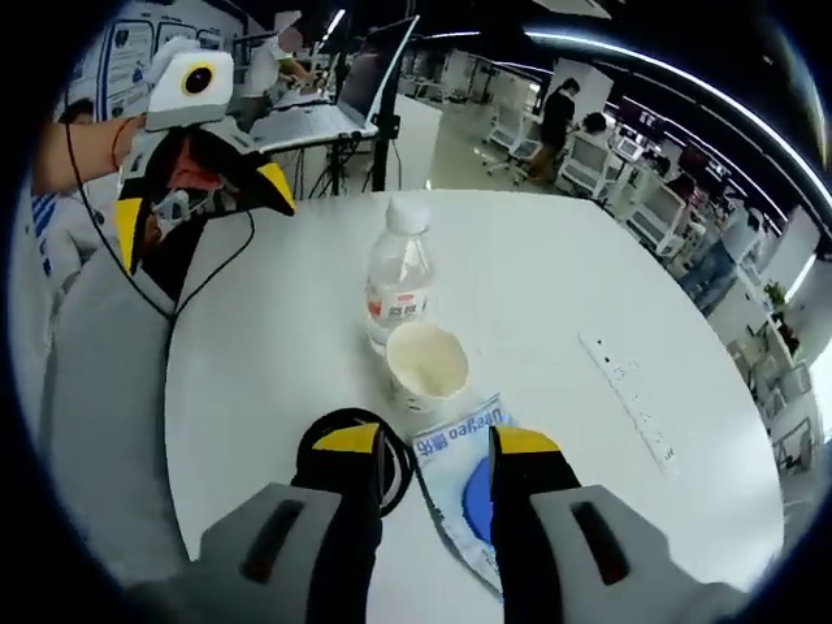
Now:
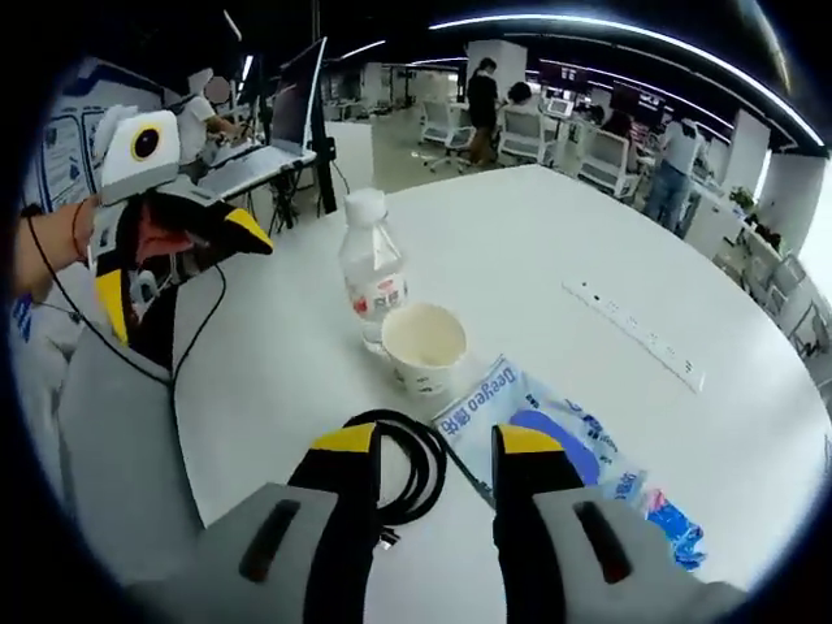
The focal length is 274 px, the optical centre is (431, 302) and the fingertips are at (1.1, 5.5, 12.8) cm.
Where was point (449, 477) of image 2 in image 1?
[408, 496]
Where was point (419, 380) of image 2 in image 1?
[410, 399]
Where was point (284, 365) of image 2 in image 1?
[286, 336]
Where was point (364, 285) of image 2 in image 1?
[384, 291]
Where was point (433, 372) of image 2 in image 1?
[426, 398]
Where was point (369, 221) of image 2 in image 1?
[407, 232]
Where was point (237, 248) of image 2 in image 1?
[267, 203]
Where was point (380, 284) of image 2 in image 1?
[400, 295]
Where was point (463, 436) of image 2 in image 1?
[435, 460]
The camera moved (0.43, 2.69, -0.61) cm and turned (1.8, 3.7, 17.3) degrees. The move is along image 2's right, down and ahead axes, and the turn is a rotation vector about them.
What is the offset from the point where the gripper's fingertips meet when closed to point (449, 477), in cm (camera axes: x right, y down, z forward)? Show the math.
In image 1: (408, 496)
Lens distortion: too large to triangulate
Estimated depth ≈ 20.9 cm
Right of the camera ≈ 1.6 cm
Down from the camera ≈ 15.6 cm
Offset = (right, down, depth) − fingertips = (1.6, 15.6, 20.9) − (1.1, 5.5, 12.8) = (0.5, 10.1, 8.1) cm
Would closing now pinch that exact spot? no
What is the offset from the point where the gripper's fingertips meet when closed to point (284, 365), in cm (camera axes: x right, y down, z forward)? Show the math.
In image 1: (286, 336)
Lens distortion: significant, but it mostly cancels in the depth
With the camera's turn undone = (286, 336) rotated by (-1.8, -3.7, -17.3) degrees = (281, 392)
Disparity in y = 392 − 365 = 27 px
Pixels from centre = 392 − 302 = 90 px
Depth = (focal length × move down − pixels from centre × move ahead) / disparity = (274 × 2.69 − 90 × (-0.61)) / 27 = (737.06 − (-54.9)) / 27 = 791.96 / 27 = 29.3 cm
Right of the camera ≈ -18.0 cm
Down from the camera ≈ 7.7 cm
Offset = (right, down, depth) − fingertips = (-18.0, 7.7, 29.3) − (1.1, 5.5, 12.8) = (-19.1, 2.2, 16.5) cm
Would closing now pinch that exact spot? no
